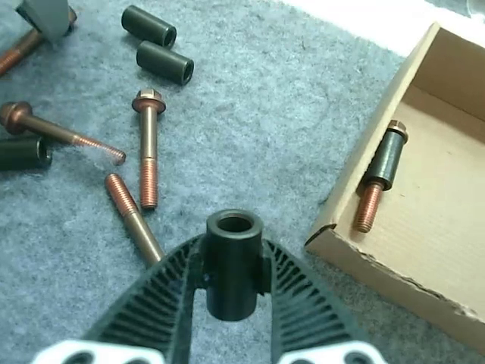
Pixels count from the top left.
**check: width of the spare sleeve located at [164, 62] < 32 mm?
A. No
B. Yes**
B.

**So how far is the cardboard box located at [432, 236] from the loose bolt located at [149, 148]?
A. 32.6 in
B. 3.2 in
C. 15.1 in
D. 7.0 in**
D.

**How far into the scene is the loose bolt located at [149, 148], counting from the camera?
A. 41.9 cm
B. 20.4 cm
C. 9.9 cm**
B.

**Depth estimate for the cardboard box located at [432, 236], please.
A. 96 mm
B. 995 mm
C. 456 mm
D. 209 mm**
D.

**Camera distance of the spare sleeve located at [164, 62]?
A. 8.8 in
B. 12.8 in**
A.

